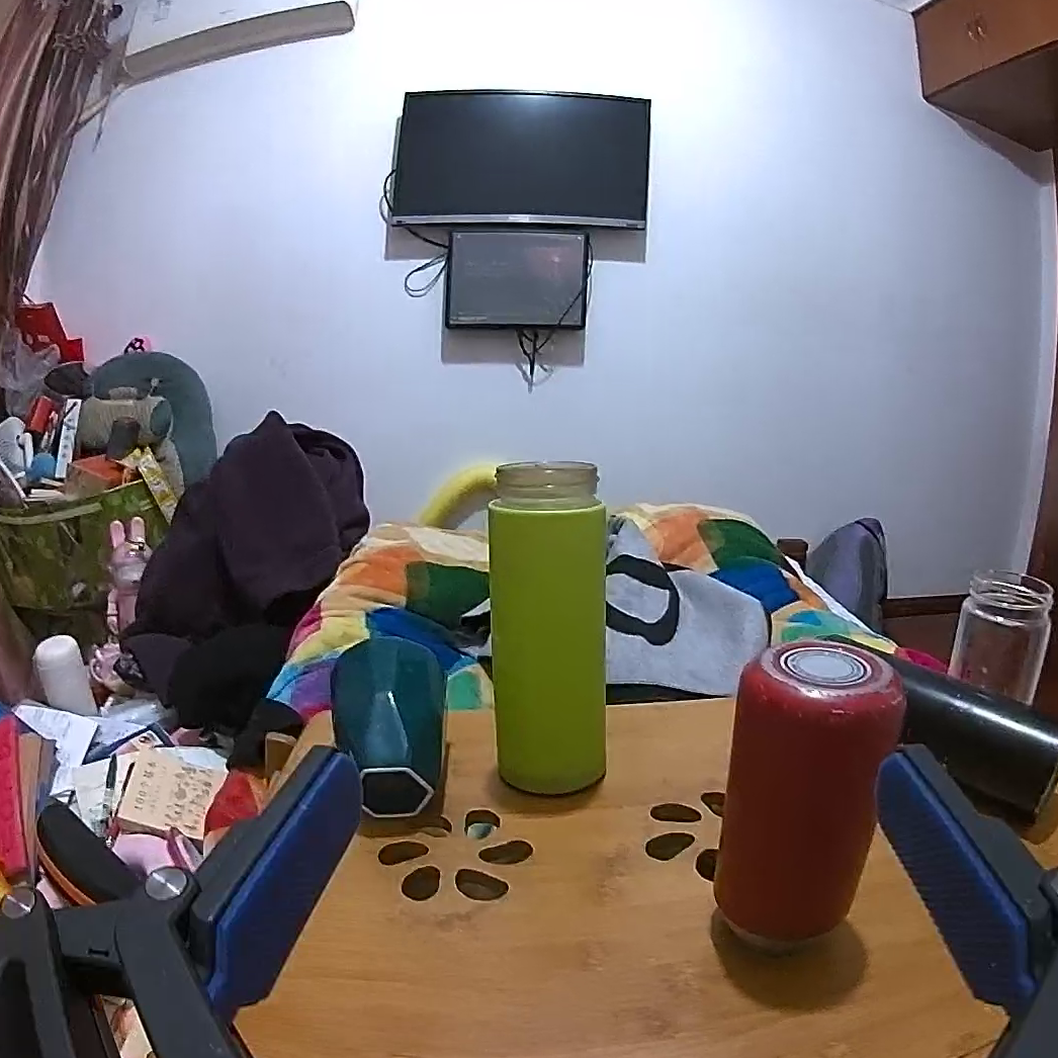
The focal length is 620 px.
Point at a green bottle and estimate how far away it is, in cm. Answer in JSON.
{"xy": [547, 630], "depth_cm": 31.5}
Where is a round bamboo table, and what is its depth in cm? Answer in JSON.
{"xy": [581, 984], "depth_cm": 20.9}
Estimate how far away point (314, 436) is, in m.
1.036
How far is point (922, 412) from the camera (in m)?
2.040
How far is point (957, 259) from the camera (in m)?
1.868
